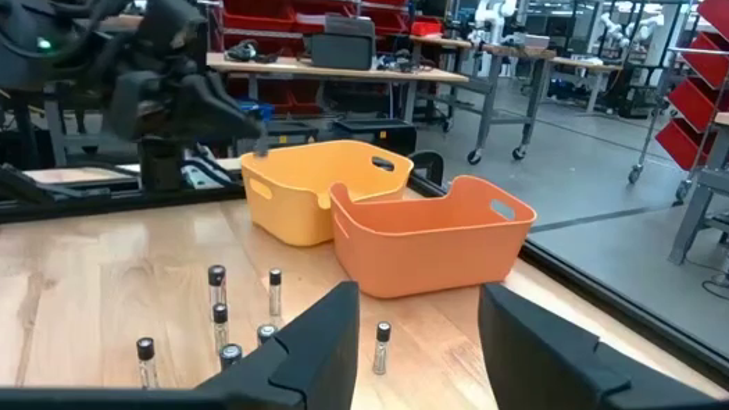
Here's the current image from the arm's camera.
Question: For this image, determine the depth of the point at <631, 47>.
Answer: about 5.38 meters

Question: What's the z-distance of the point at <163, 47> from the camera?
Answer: about 0.42 meters

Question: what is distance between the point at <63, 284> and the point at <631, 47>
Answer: about 6.39 meters

